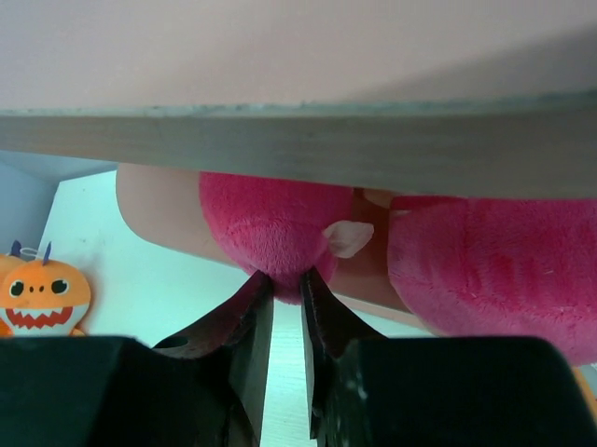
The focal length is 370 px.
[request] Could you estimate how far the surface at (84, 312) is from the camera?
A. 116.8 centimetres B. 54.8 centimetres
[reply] B. 54.8 centimetres
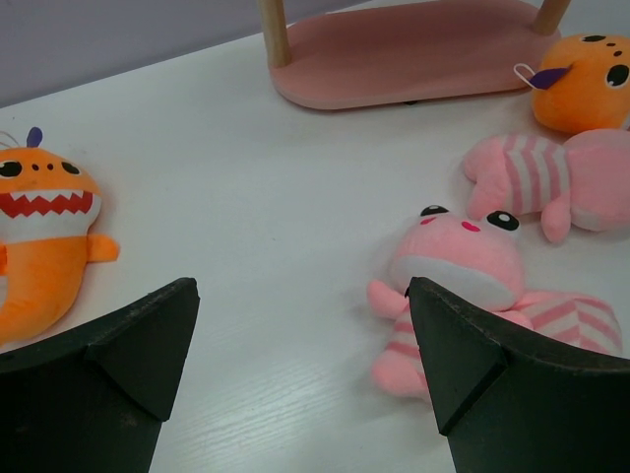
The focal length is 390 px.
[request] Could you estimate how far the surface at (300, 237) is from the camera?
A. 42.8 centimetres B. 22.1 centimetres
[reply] A. 42.8 centimetres
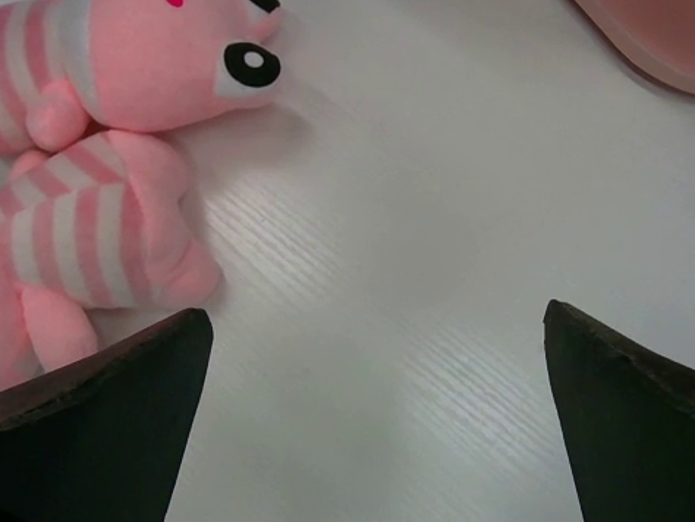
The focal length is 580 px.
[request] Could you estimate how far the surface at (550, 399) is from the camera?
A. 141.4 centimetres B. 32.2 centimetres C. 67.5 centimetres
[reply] B. 32.2 centimetres
